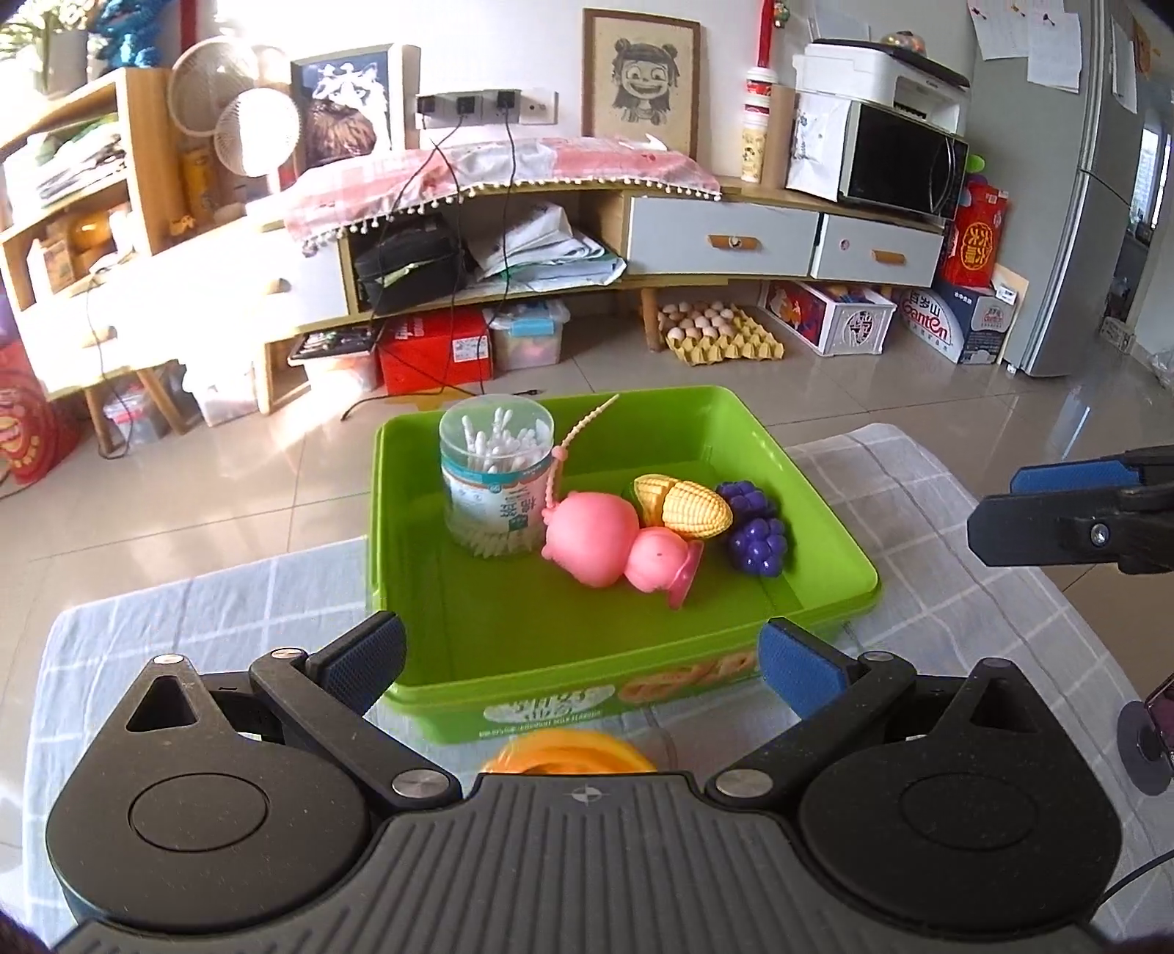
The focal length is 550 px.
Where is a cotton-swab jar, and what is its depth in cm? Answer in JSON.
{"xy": [497, 478], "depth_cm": 29.8}
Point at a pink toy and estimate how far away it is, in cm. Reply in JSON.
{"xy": [613, 539], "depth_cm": 30.4}
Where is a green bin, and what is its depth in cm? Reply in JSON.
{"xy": [821, 514], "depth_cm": 30.3}
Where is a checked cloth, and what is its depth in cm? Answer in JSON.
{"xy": [183, 609], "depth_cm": 29.2}
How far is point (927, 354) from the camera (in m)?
1.427
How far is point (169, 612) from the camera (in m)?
0.289
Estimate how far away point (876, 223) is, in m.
1.106
